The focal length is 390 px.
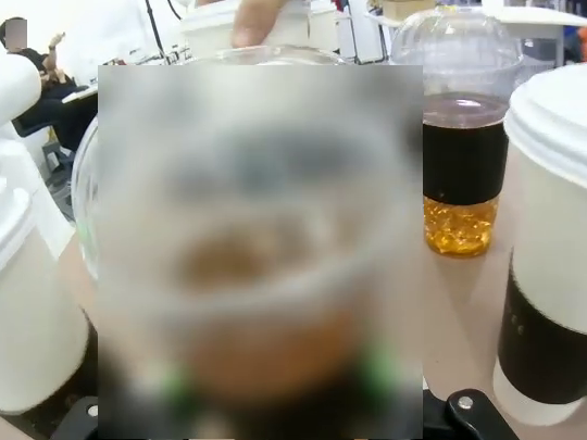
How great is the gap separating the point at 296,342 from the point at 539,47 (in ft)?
15.629

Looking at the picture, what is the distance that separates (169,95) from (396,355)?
8.1 cm

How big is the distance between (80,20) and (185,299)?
8.623ft

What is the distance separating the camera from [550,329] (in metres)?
0.126

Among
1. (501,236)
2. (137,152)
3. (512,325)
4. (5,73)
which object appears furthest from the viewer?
(5,73)

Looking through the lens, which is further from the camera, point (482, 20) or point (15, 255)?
point (482, 20)

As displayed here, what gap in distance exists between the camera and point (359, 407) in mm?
90

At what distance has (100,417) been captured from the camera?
8.5 cm

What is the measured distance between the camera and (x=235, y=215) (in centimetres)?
8.3

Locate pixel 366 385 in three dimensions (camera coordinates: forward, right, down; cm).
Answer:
(8.9, 1.8, 4.0)

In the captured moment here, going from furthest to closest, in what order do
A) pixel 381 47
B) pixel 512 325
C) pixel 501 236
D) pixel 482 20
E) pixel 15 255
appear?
pixel 381 47
pixel 501 236
pixel 482 20
pixel 512 325
pixel 15 255

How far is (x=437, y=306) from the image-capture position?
0.833 feet

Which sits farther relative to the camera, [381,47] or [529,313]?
[381,47]

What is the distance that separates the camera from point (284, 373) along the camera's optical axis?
0.087 meters

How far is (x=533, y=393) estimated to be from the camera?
15.1cm

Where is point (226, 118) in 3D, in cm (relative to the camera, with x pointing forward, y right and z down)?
(8.2, -1.4, -2.2)

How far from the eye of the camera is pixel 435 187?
25.7cm

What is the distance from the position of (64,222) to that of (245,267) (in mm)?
741

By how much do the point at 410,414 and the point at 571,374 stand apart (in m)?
0.098

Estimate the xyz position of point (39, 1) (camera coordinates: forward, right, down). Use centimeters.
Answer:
(248.4, -214.7, -189.1)

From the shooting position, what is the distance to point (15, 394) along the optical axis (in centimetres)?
12.5

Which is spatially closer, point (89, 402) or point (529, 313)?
point (89, 402)

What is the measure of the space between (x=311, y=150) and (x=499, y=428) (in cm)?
8.4
